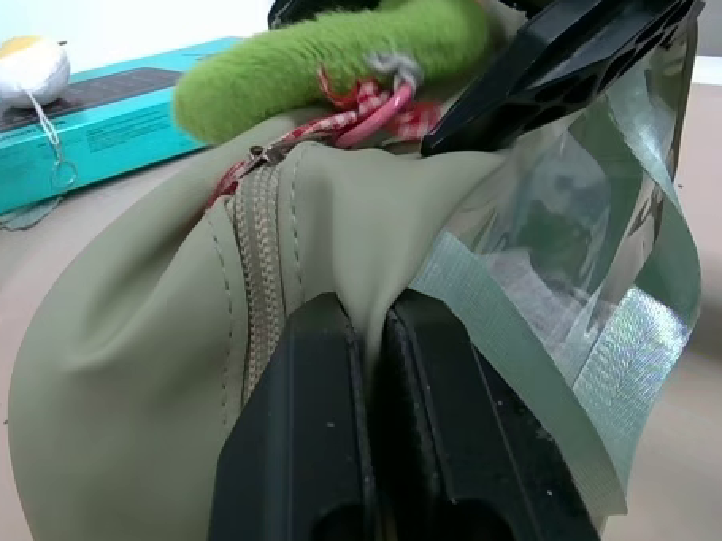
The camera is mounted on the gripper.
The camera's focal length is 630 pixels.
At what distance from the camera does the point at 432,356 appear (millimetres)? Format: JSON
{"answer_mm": 73}
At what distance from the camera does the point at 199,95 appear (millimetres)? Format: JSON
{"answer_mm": 144}
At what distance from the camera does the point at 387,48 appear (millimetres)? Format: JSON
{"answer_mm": 141}
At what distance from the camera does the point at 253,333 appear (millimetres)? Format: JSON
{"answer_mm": 105}
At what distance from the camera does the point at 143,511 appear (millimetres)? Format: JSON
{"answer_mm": 106}
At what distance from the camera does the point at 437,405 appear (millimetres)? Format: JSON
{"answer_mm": 66}
